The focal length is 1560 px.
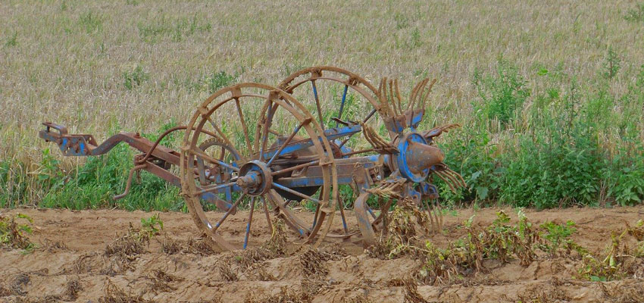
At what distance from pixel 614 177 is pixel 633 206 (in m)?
0.33

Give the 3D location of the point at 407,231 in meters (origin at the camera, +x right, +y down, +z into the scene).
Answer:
(0.53, 0.49, 9.64)

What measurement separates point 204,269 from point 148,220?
3.96 metres

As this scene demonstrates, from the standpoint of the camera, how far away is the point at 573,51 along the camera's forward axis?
83.9 feet

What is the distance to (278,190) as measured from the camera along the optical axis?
11.5 m

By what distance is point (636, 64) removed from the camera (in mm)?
22250

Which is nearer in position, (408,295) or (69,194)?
(408,295)

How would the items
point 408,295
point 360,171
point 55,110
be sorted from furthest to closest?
1. point 55,110
2. point 360,171
3. point 408,295

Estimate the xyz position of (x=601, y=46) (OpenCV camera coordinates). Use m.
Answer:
(4.77, -1.79, 26.66)

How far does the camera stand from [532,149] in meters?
14.0

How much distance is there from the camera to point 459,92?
19.7 meters

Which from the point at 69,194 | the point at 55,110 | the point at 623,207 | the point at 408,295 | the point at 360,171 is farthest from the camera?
the point at 55,110

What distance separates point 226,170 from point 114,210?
3.64 metres

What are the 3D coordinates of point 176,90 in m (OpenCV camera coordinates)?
(-2.07, -0.87, 22.19)

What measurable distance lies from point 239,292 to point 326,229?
1.42 meters

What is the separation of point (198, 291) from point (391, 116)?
2053mm

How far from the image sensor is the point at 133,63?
26.7 metres

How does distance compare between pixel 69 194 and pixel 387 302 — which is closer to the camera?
pixel 387 302

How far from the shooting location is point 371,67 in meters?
24.4

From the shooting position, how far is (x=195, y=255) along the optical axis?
10.6 metres

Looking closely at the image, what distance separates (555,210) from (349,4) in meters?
29.4

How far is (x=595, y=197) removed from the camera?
13633 mm

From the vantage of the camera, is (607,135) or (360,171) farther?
(607,135)
